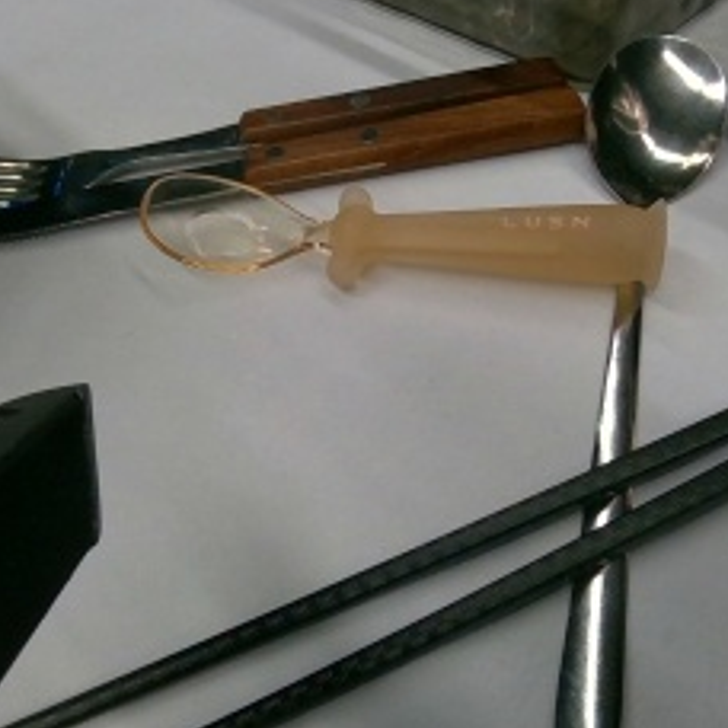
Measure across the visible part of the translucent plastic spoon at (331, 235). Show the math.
Actual span ≈ 13.7 cm
Edge pixels: (143, 224), (663, 257)
Apparent span = √((663 − 143)² + (257 − 224)²) = 521 px
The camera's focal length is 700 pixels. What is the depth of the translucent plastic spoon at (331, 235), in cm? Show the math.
Distance from the camera = focal length × actual span / apparent span = 700 × 13.7 / 521 = 18.4 cm
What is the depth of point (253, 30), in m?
0.260
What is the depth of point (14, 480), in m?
0.069
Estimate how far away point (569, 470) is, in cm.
13.9
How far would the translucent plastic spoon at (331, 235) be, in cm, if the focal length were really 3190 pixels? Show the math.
Distance from the camera = focal length × actual span / apparent span = 3190 × 13.7 / 521 = 83.9 cm
